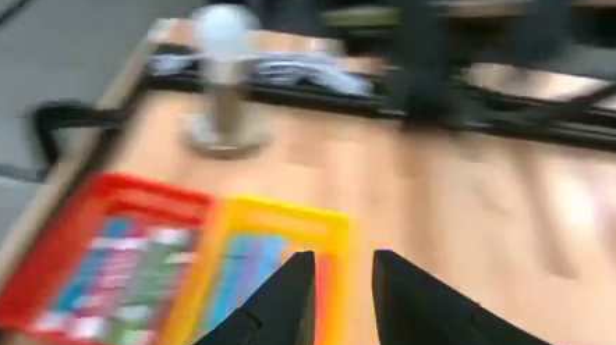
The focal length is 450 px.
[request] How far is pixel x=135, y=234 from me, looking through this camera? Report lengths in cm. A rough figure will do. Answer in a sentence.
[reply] That's 39 centimeters.
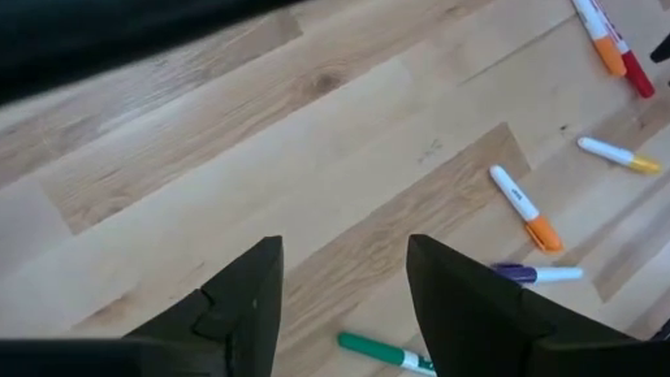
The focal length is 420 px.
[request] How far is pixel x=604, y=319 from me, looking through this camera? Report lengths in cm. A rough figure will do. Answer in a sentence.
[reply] That's 36 centimeters.
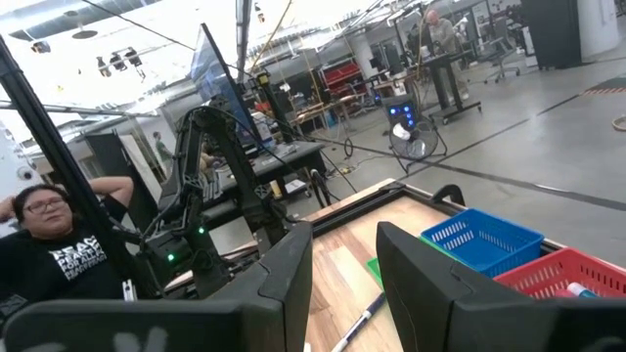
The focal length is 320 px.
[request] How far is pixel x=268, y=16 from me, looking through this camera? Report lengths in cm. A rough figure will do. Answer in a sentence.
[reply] That's 417 centimeters.
